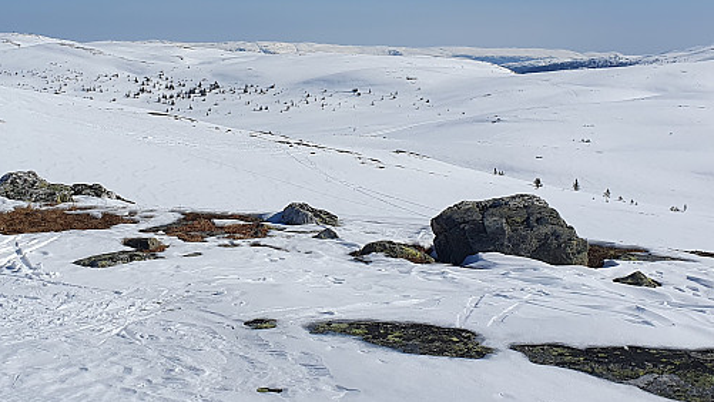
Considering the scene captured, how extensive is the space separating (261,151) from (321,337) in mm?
23025

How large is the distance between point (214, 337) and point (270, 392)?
5.93 ft

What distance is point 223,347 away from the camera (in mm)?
7584

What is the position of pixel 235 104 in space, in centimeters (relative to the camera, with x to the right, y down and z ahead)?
(-1115, -878, 6164)

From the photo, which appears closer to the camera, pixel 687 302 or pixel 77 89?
pixel 687 302

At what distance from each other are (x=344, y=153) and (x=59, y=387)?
86.8ft

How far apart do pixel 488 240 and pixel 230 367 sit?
24.7ft

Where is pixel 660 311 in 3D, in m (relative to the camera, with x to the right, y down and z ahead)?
(3.76, 1.36, 9.26)

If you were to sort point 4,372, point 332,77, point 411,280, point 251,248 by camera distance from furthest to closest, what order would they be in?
point 332,77, point 251,248, point 411,280, point 4,372

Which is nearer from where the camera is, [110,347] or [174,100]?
[110,347]

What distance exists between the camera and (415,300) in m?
9.67

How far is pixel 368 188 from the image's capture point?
24872 mm

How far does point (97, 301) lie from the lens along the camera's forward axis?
367 inches

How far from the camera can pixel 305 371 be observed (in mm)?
6889

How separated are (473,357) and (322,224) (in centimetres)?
944

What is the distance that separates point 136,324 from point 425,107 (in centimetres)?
5316

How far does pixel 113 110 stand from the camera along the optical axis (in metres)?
41.4

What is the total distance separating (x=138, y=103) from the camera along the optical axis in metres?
58.0

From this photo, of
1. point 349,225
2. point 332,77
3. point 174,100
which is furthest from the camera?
point 332,77

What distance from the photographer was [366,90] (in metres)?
69.6

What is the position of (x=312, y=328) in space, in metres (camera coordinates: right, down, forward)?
(-0.55, 1.49, 8.24)

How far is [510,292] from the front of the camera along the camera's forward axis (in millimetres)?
10081
